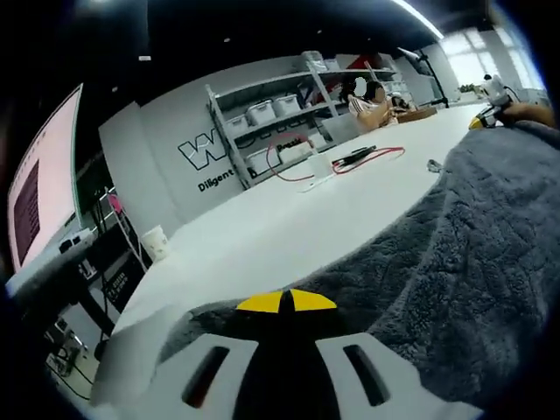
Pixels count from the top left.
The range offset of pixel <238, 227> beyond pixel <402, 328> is 305 mm.
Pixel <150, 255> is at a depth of 400 mm.
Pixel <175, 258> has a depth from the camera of 360 mm.
